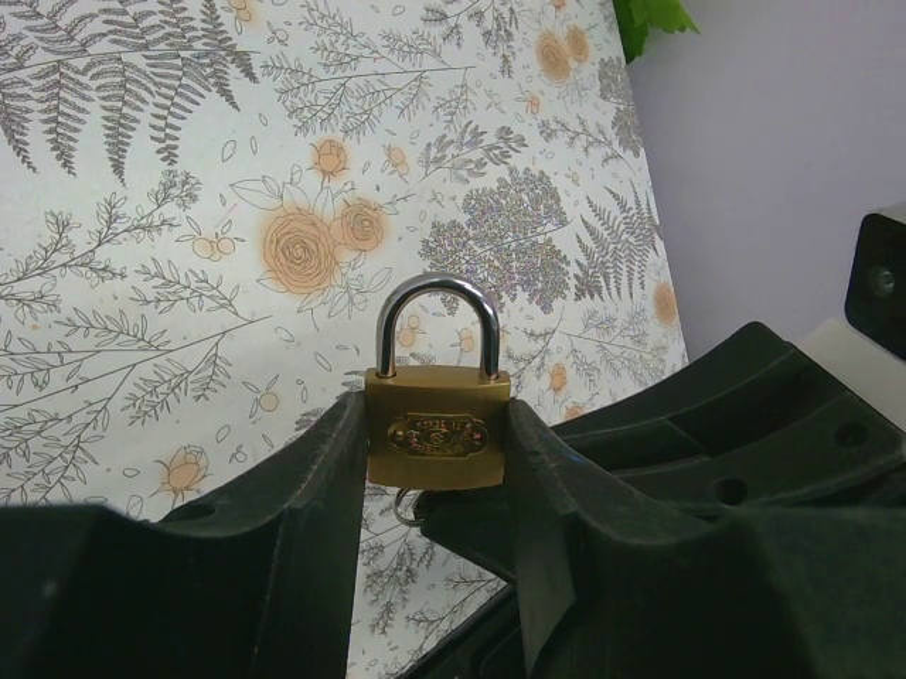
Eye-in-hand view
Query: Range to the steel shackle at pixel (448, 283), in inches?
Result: About 5.2 inches.
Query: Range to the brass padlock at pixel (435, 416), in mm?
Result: About 137 millimeters.
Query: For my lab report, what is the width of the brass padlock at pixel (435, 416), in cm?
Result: About 3.5 centimeters.
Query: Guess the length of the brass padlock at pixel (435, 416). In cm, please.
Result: About 5.5 centimeters.
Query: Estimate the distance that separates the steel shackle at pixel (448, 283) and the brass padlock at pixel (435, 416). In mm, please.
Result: About 33 millimeters.
